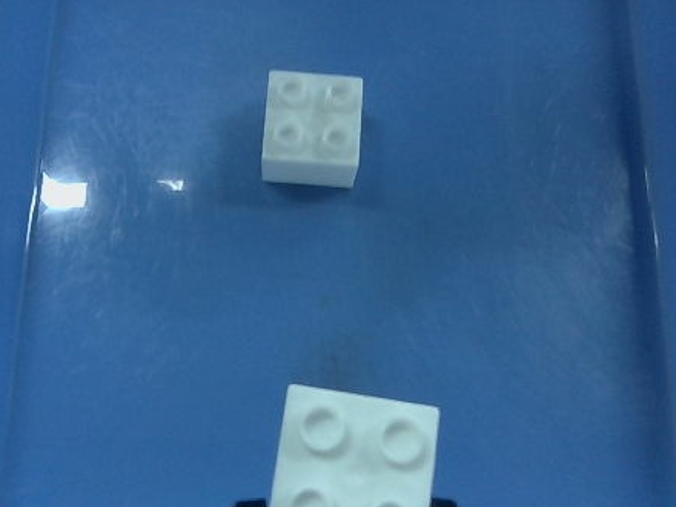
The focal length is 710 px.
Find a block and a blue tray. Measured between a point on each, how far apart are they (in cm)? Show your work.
Block: at (354, 475), depth ≈ 14.3 cm
Blue tray: at (544, 263), depth ≈ 24.6 cm
Gap across the image ≈ 8.7 cm
Depth gap = 24.6 - 14.3 = 10.3 cm
Distance = √(gap across the image² + depth gap²) = √(8.7² + 10.3²) = 13.5 cm
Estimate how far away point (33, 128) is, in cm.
24.9
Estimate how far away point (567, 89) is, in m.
0.262
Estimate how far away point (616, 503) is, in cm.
22.7
